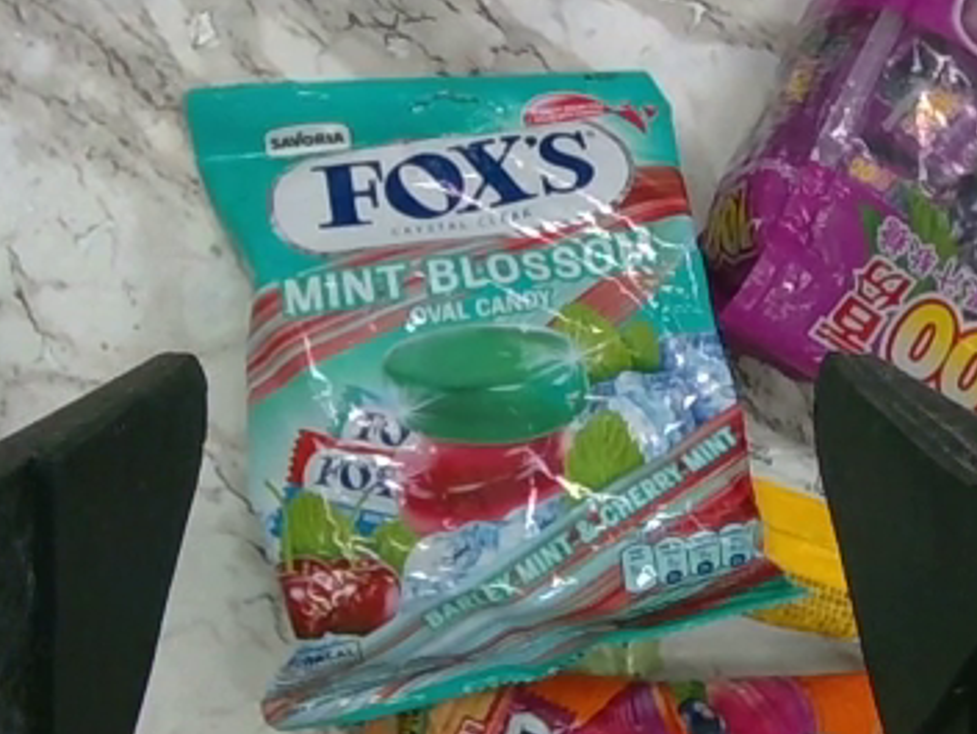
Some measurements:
> Estimate the straight-line distance from the gripper tips to the teal pack at (502, 455).
Approx. 12.6 centimeters
